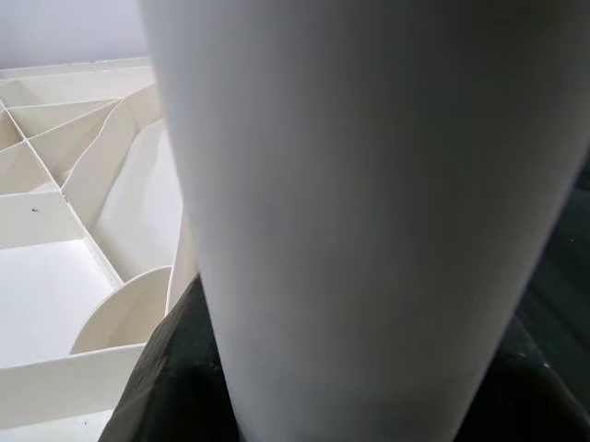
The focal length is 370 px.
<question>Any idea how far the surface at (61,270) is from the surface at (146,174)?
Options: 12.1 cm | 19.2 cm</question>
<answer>12.1 cm</answer>
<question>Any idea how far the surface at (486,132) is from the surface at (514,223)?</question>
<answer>1.6 cm</answer>
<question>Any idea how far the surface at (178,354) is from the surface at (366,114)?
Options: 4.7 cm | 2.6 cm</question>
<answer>4.7 cm</answer>
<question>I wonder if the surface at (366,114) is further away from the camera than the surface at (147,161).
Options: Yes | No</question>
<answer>No</answer>
